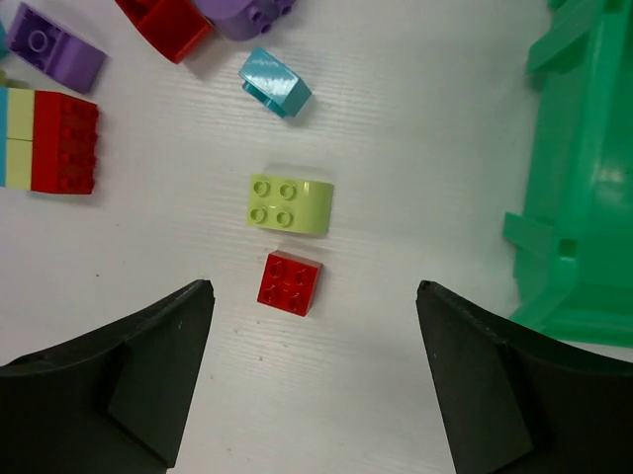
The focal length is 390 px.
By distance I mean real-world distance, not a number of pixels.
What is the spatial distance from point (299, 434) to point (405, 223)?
15.7cm

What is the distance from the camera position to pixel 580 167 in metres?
0.144

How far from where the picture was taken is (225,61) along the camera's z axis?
0.812 feet

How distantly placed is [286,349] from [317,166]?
121mm

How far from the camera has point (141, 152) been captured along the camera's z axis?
0.263m

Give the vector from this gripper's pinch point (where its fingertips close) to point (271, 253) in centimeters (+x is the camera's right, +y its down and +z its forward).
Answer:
(-2.6, -1.0, 9.1)

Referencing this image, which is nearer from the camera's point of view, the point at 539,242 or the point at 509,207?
the point at 539,242

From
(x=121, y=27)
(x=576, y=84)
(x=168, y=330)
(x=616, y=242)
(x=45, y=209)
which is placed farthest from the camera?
(x=45, y=209)

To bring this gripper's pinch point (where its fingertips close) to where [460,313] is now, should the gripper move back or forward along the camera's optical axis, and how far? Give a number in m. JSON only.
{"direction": "back", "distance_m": 0.043}

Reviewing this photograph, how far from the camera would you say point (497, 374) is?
8.3cm

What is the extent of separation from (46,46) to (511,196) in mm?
302

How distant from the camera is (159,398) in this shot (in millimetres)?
103

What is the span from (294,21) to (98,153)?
160mm

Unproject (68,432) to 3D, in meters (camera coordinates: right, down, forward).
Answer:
(-0.042, 0.034, 0.066)

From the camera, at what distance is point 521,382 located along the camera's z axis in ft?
0.239

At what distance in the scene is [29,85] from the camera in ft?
0.901

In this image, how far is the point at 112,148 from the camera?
0.877ft

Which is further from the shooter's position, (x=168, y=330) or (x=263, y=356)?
(x=263, y=356)

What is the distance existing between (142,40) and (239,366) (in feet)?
0.748

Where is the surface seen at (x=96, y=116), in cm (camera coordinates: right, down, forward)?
(-14.8, -8.2, 26.4)

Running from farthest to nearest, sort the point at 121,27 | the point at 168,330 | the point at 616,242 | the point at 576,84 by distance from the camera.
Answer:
the point at 121,27 > the point at 616,242 > the point at 576,84 > the point at 168,330

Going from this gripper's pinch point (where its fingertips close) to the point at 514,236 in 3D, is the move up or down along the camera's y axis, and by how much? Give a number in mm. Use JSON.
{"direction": "up", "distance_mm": 20}

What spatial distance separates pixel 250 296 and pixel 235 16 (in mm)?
168

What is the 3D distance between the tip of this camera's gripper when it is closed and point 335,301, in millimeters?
102

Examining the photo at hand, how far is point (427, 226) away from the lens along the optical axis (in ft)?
0.767

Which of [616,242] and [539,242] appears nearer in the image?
[539,242]

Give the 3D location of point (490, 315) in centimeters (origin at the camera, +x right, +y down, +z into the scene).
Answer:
(4.8, 2.2, 10.4)
